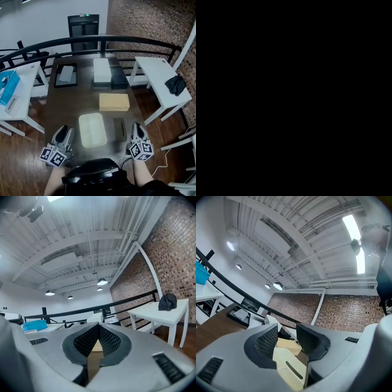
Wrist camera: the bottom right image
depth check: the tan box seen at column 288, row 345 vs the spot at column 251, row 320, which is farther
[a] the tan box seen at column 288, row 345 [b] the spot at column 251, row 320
[b]
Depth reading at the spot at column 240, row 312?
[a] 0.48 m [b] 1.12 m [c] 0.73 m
[a]
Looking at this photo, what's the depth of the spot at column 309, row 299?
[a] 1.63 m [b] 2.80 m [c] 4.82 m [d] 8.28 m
[b]
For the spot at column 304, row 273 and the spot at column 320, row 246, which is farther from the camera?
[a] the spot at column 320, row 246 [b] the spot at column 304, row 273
[b]
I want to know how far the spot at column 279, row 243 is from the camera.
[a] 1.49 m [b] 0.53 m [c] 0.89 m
[a]
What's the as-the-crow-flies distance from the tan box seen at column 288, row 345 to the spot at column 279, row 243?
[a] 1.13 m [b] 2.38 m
[b]
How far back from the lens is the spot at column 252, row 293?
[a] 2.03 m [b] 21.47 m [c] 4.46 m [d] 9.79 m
[c]
